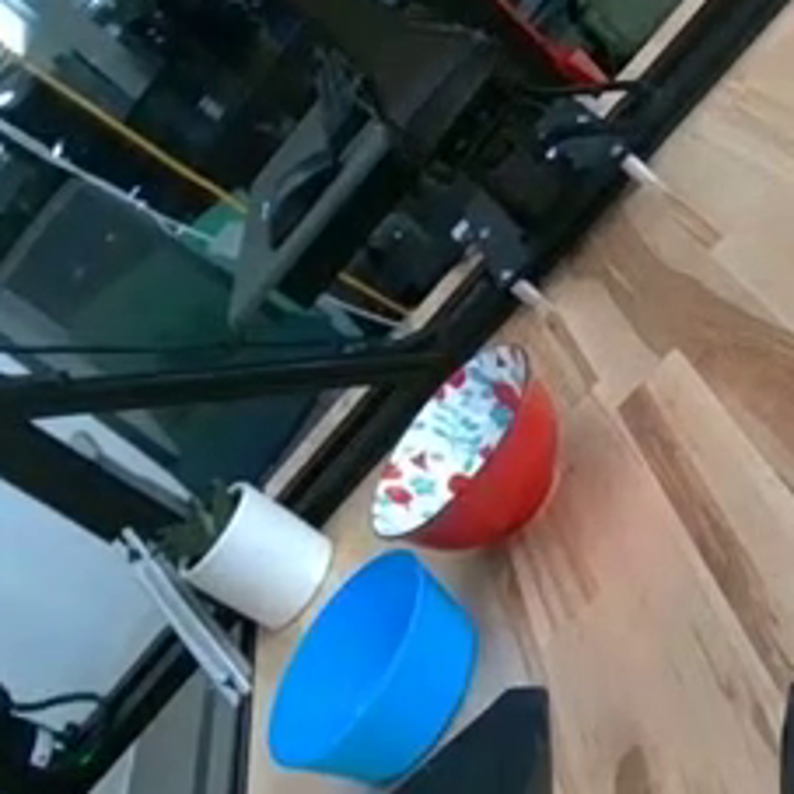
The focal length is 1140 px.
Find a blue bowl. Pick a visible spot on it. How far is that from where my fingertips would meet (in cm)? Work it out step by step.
Where the fingertips would meet: pixel (672, 731), depth ≈ 10.9 cm
Blue bowl: pixel (376, 743), depth ≈ 52.6 cm
Ahead = object depth − fingertip depth = 52.6 − 10.9 = 41.7 cm
Right of the fingertips ≈ -9.7 cm
Down from the fingertips ≈ 7.7 cm
Straight-line distance = √(ahead² + right² + down²) = √(41.7² + (-9.7)² + 7.7²) = 43.5 cm
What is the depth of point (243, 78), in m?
3.39
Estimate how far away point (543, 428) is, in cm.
56.4
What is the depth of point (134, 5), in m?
3.25
